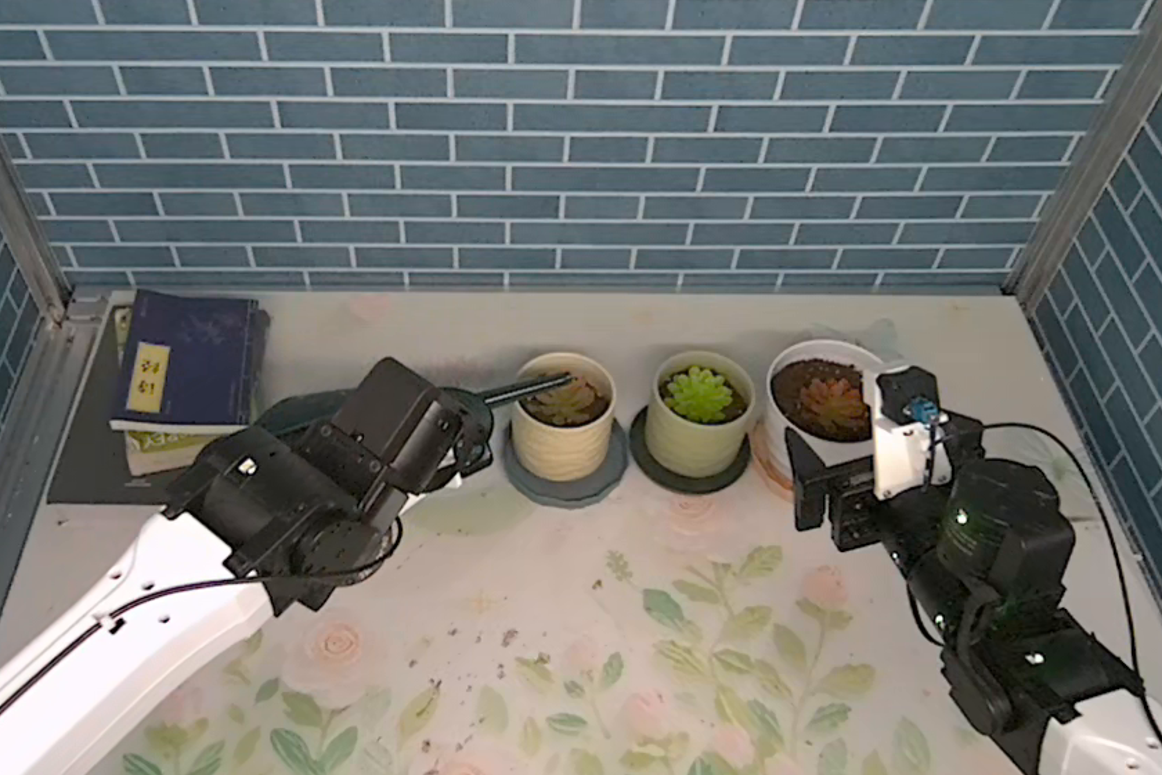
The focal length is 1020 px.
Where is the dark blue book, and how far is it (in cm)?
(169, 331), 108.7 cm
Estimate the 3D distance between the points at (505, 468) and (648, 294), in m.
0.337
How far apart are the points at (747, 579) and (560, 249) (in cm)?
45.3
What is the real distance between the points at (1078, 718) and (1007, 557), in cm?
9.2
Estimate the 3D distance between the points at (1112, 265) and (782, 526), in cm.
47.2
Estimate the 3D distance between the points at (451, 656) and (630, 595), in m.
0.182
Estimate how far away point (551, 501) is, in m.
1.036
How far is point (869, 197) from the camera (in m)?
1.166
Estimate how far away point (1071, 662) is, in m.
0.595
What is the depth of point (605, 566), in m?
1.000
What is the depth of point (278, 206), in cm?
117.3
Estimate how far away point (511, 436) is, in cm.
105.3
